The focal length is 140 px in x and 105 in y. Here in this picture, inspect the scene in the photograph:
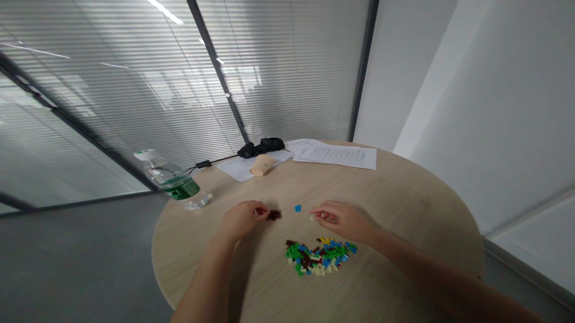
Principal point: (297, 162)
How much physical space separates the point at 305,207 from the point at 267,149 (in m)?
0.417

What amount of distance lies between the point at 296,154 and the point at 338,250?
47.6 centimetres

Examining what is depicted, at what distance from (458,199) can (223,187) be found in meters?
0.674

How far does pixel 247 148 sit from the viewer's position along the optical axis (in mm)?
639

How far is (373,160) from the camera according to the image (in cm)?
57.5

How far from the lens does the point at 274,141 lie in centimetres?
68.7

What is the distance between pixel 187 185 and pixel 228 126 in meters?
3.646

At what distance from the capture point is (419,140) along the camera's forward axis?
39.18 inches

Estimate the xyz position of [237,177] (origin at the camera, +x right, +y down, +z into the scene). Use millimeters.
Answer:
(-218, 73, 523)

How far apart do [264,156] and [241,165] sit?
0.131 meters

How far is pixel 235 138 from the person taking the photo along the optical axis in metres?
3.266

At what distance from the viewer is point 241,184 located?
487 millimetres

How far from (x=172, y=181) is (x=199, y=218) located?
0.139 meters

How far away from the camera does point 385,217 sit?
33.7 cm

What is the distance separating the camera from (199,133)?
2.997 metres

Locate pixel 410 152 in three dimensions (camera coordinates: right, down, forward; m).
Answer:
(0.818, -0.089, 1.044)

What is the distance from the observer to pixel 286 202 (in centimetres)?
39.8

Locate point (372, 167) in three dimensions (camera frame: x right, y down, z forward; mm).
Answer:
(276, 26, 529)
